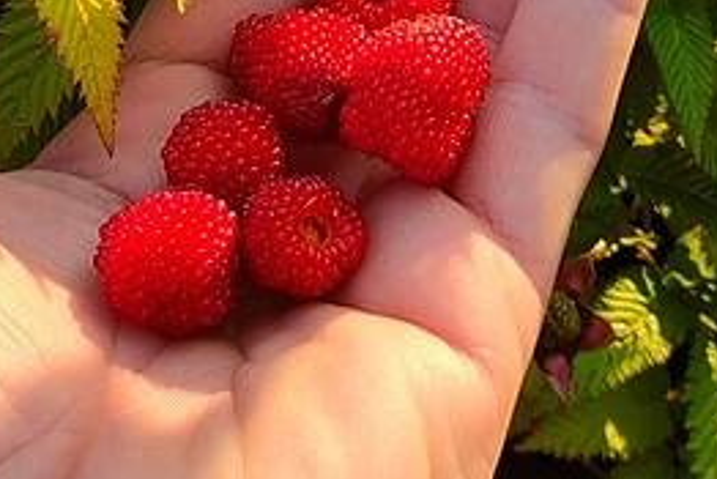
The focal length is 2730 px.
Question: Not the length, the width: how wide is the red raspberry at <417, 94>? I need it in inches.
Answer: 0.7

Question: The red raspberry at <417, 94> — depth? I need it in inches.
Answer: 14.7

